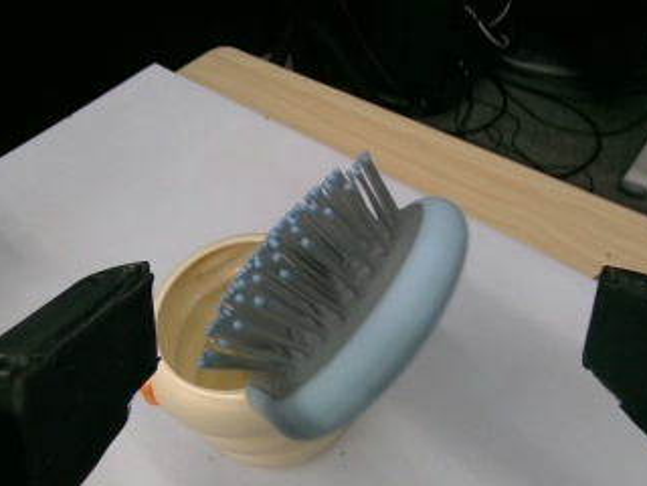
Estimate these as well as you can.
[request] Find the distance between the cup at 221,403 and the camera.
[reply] 17.7 centimetres
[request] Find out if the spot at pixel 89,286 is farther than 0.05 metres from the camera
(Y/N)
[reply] Y
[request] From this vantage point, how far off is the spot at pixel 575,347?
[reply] 27.0 centimetres
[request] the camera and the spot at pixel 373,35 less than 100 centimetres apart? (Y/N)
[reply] N
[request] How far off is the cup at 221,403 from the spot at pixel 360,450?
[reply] 11.0 centimetres
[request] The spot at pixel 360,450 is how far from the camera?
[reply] 25.0 centimetres
